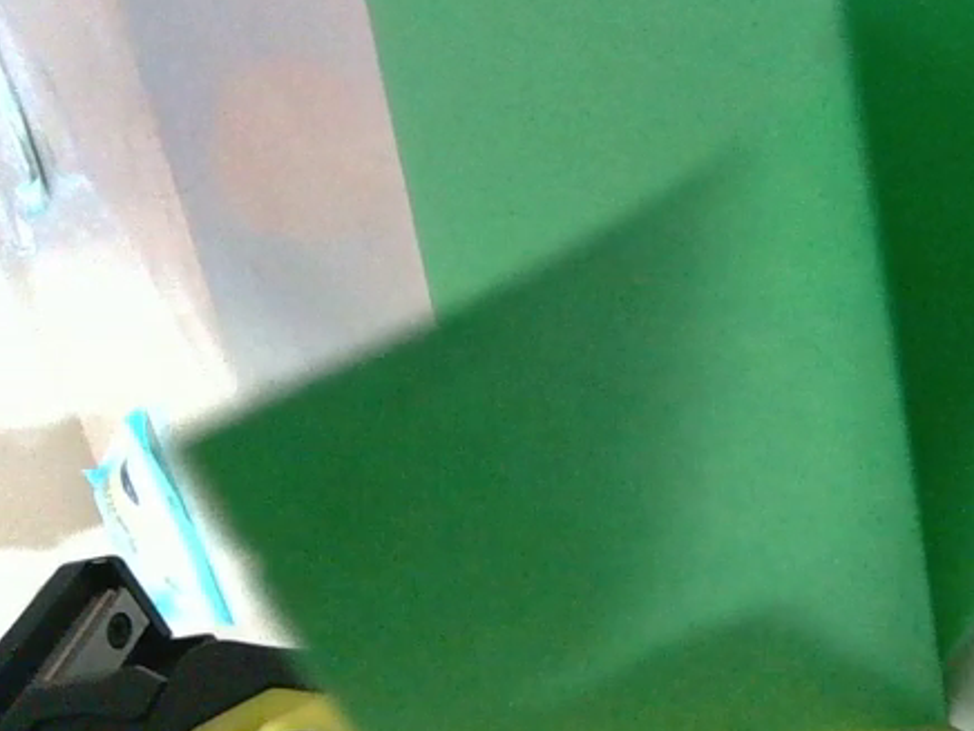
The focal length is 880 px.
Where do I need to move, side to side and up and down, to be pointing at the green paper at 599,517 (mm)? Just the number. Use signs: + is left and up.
[1, 33]

